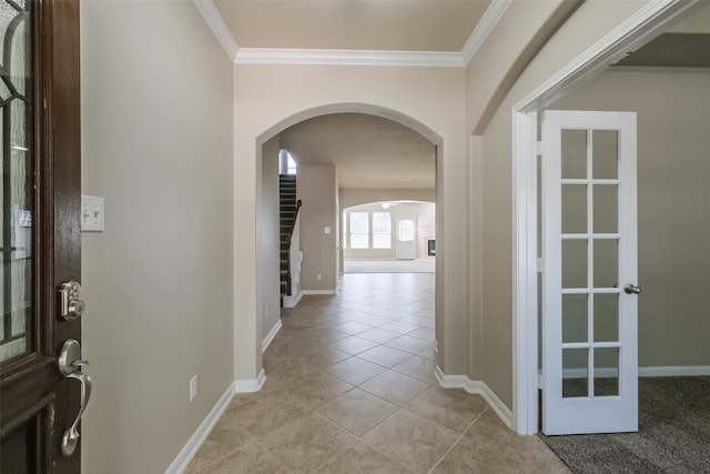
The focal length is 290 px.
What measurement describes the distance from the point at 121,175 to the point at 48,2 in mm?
604

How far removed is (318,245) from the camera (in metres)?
6.31

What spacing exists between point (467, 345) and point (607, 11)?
7.13ft

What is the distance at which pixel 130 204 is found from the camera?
1202mm

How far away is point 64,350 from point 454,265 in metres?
2.27

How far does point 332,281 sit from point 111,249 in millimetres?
5330

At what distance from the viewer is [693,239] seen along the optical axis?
2.47 metres

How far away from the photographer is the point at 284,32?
2.08 meters

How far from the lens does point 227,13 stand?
1906 mm

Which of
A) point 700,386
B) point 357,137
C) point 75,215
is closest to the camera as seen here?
point 75,215

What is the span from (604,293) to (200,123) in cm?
270

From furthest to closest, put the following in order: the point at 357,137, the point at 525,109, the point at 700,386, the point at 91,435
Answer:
1. the point at 357,137
2. the point at 700,386
3. the point at 525,109
4. the point at 91,435

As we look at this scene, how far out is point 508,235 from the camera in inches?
75.6

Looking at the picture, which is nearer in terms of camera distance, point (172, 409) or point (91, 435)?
point (91, 435)

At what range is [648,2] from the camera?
3.39 ft

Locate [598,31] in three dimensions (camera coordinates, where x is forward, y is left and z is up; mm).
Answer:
(1240, -1034, 872)

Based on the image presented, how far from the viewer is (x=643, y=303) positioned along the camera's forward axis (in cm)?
249

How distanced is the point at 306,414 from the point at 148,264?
4.79 feet

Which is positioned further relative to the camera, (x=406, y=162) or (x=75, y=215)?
(x=406, y=162)

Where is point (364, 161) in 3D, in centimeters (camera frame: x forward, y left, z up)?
(612, -20, 158)

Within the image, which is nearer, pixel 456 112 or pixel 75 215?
pixel 75 215

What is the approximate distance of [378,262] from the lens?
1312 cm

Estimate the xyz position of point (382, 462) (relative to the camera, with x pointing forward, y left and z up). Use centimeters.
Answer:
(161, -15, -124)
